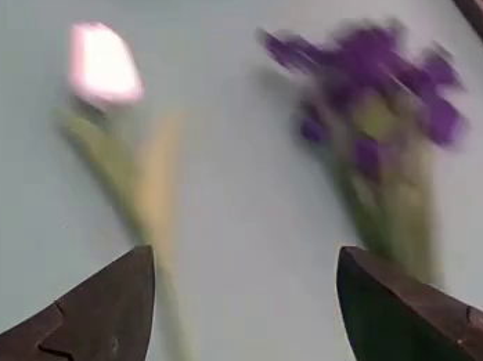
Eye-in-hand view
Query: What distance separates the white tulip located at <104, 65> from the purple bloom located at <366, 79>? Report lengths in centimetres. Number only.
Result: 13.9
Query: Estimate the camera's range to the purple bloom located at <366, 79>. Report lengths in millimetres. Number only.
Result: 239
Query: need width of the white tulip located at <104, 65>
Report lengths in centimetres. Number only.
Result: 3.5
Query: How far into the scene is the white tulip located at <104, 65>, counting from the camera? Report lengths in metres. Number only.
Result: 0.238
